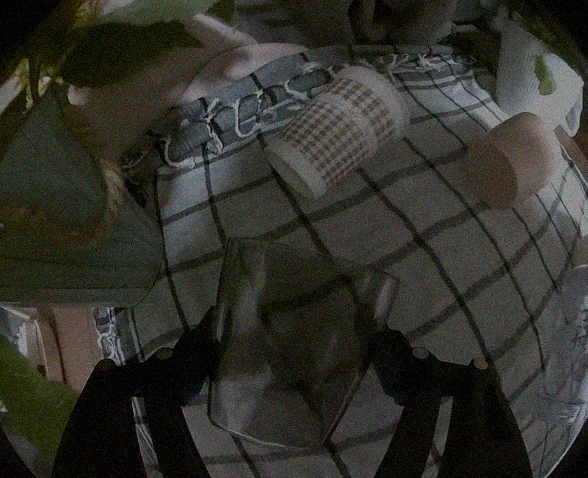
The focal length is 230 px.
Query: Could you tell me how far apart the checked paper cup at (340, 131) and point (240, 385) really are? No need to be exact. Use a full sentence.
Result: Measured in 3D, the distance from the checked paper cup at (340, 131) to point (240, 385) is 14cm.
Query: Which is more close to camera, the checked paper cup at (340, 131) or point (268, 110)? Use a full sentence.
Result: Comparing the checked paper cup at (340, 131) and point (268, 110), the smaller distance from the camera belongs to the checked paper cup at (340, 131).
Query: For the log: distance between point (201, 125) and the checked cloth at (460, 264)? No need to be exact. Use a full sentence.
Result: Taking depth into account, point (201, 125) and the checked cloth at (460, 264) are 25cm apart.
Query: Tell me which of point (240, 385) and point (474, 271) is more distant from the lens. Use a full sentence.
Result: In this photo, of point (240, 385) and point (474, 271), the more distant one is point (474, 271).
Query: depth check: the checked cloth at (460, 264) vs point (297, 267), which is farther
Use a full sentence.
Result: Of the pair the checked cloth at (460, 264) and point (297, 267), the one farther out is the checked cloth at (460, 264).
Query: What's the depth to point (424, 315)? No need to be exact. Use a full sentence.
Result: Measured from the camera, point (424, 315) is 12cm away.
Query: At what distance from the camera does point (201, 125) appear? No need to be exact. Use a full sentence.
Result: Point (201, 125) has a depth from the camera of 19cm.
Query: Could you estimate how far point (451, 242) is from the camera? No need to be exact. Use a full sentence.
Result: The distance from the camera to point (451, 242) is 13cm.
